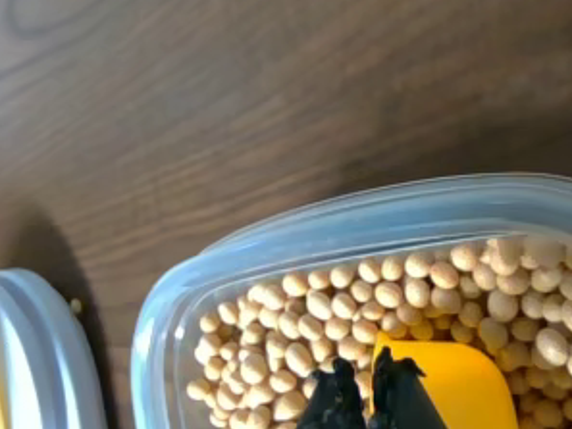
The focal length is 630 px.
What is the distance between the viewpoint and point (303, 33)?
0.232 meters

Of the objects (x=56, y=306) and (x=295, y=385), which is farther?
(x=56, y=306)

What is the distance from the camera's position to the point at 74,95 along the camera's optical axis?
0.357m

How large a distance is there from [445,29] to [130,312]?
0.716 feet

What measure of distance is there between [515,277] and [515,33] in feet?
0.274

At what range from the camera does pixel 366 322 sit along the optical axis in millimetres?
151

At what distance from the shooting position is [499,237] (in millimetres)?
122

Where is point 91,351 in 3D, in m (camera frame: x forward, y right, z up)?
(0.358, -0.105, -0.075)

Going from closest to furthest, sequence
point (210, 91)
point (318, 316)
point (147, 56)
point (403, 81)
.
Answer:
point (318, 316) < point (403, 81) < point (210, 91) < point (147, 56)

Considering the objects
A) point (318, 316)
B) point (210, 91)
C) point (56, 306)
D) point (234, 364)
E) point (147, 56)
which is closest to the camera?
point (318, 316)

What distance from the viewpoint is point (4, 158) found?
42.8 cm

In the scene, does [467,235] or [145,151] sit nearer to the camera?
[467,235]

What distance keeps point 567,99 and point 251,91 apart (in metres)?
0.129

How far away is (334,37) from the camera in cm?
22.1

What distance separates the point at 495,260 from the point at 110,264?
254 mm

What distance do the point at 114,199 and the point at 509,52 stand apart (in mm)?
223

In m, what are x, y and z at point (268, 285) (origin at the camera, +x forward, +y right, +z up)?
(0.166, -0.004, -0.019)

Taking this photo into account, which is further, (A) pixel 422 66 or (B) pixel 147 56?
(B) pixel 147 56

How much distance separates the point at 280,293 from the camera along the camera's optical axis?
0.546 ft

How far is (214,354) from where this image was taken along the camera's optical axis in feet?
0.603

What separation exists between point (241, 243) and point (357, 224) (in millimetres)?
34

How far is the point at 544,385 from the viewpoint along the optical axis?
0.412ft

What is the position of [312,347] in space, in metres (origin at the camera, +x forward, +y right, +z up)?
(0.162, 0.007, -0.034)
